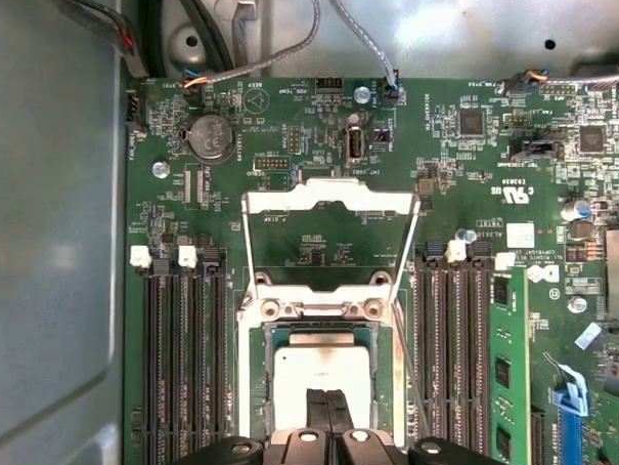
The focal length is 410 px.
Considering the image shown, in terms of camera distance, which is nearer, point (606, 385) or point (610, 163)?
point (606, 385)

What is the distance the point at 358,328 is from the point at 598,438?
108 mm

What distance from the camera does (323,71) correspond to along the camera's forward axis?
0.207m

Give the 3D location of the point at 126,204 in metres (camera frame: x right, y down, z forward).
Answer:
(-0.086, -0.013, 0.187)

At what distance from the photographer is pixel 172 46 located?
207 millimetres

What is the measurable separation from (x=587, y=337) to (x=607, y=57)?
144mm

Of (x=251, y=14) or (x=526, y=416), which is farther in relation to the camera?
(x=251, y=14)

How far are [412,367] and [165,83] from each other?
0.574 feet

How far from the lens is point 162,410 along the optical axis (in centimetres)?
18.1

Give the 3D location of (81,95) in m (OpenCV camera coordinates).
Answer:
(-0.088, -0.053, 0.155)

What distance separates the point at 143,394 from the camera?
0.594 ft

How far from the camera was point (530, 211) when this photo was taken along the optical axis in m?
0.192

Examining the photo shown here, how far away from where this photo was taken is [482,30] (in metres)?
0.211

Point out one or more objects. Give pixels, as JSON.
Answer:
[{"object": "cpu cover", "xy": [329, 201]}]

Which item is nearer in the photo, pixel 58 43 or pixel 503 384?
pixel 58 43

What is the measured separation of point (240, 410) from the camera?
0.183m

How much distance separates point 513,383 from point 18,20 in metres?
0.216

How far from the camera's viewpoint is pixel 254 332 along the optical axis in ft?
0.604
